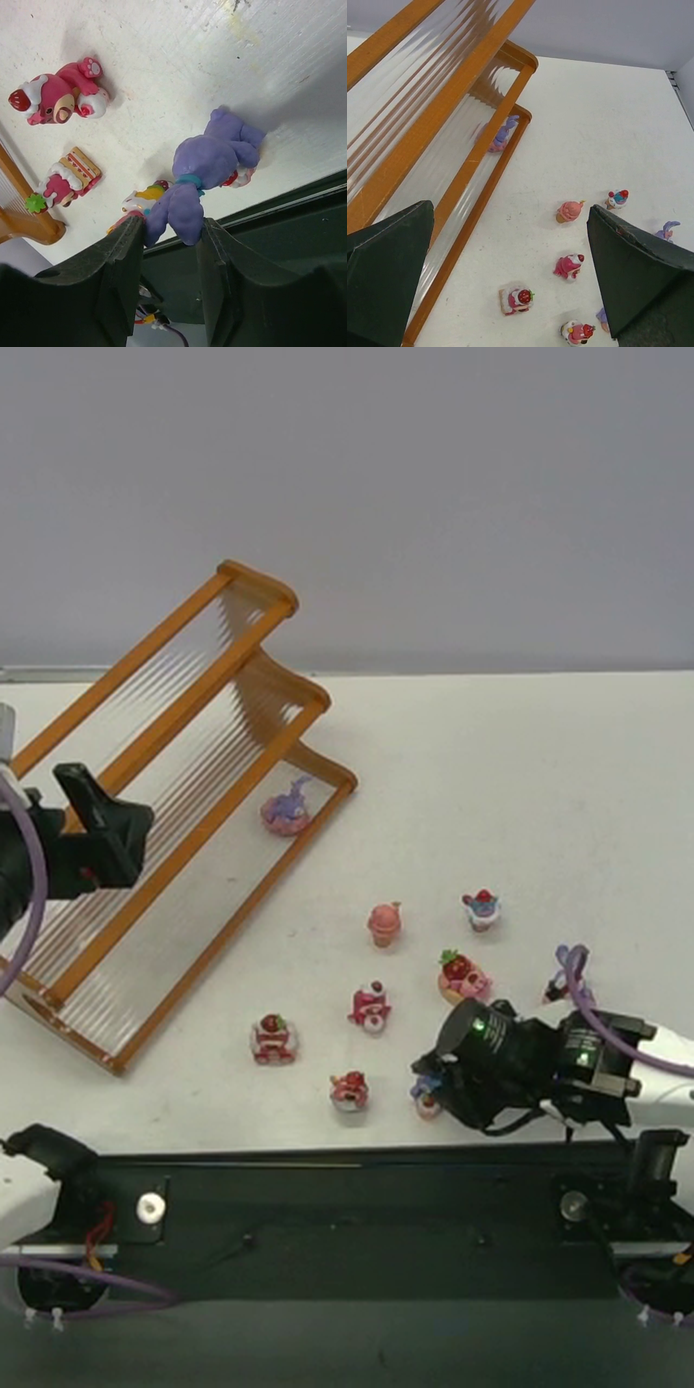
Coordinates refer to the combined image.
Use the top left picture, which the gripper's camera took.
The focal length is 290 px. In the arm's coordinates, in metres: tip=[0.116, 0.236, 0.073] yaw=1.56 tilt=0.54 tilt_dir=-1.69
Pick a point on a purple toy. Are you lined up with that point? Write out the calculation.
Purple toy: at (206, 163)
Where the gripper would land: (220, 136)
Offset right in the image ~ 0.013 m (as if seen from straight overhead; perspective puts the point's pixel left of the landing spot)
Offset up in the image ~ 0.026 m (as if seen from straight overhead; perspective puts the point's pixel below the landing spot)
Image right, in the arm's axes = (cos(yaw), sin(yaw)) = (cos(1.56), sin(1.56)) = (0.011, 1.000)
Image up, in the arm's axes = (-sin(yaw), cos(yaw)) = (-1.000, 0.011)
Move = offset right * image right + offset up * image up = 0.013 * (0.011, 1.000) + 0.026 * (-1.000, 0.011) = (-0.026, 0.013) m
Target = tip + move = (0.116, 0.236) + (-0.026, 0.013) = (0.090, 0.249) m
Distance to move = sqrt((-0.026)**2 + 0.013**2) = 0.029 m
Lined up (within 0.02 m)? 0.029 >= 0.02, so no
